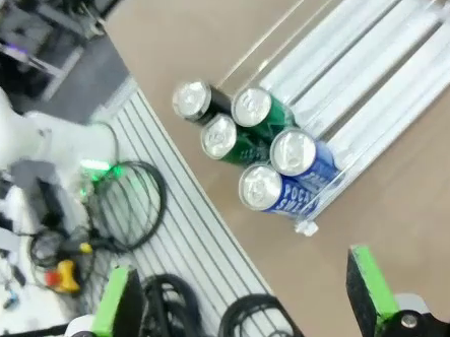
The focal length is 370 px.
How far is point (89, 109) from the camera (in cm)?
218.1
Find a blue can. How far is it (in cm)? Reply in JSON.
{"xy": [302, 157], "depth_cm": 38.6}
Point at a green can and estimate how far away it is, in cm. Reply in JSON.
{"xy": [256, 110], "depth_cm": 41.9}
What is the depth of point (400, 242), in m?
0.460
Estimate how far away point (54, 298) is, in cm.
85.7
